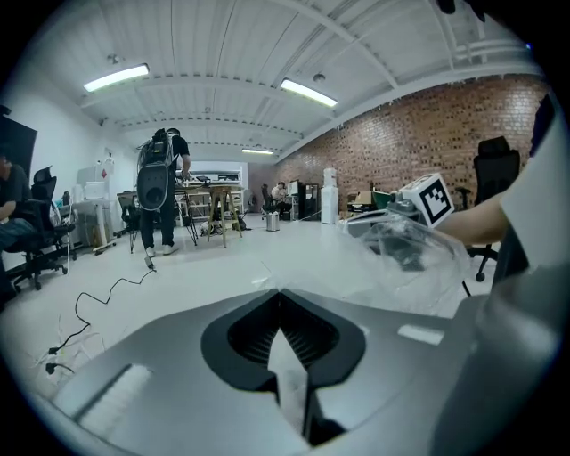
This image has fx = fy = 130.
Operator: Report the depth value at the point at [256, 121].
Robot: About 3186 mm.
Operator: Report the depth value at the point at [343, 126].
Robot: About 2602 mm.
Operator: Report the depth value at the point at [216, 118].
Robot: About 2804 mm.
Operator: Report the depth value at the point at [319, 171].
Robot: About 3544 mm.
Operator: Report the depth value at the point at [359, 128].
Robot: About 2271 mm.
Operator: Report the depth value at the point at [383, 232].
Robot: About 179 mm.
